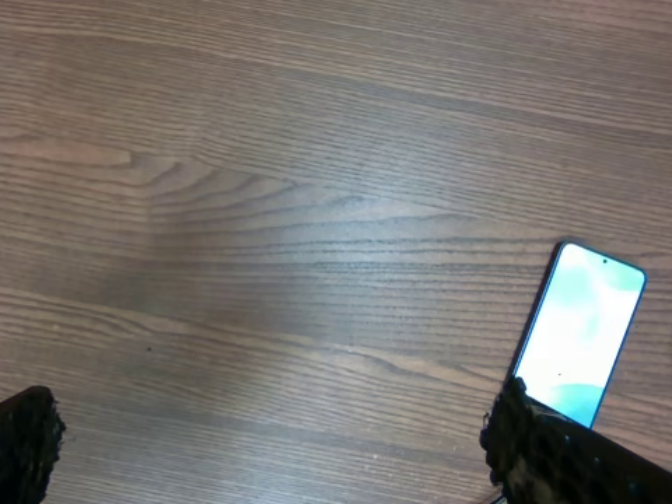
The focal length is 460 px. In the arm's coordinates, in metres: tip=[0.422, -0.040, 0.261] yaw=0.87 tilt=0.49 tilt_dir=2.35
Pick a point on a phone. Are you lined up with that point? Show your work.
Phone: pixel (590, 296)
Spot straight below the gripper: (261, 304)
Gap right in the image: about 0.263 m
Gap up in the image: about 0.011 m
Image right, in the arm's axes = (cos(yaw), sin(yaw)) = (cos(0.87), sin(0.87)) = (0.645, 0.764)
Image up, in the arm's axes = (-sin(yaw), cos(yaw)) = (-0.764, 0.645)
Move = gap right * image right + gap up * image up = 0.263 * (0.645, 0.764) + 0.011 * (-0.764, 0.645) = (0.161, 0.208) m
Target = tip + move = (0.422, -0.040) + (0.161, 0.208) = (0.583, 0.168) m
Length of the move = sqrt(0.161^2 + 0.208^2) = 0.263 m
Lined up (within 0.02 m)? 0.263 >= 0.02, so no
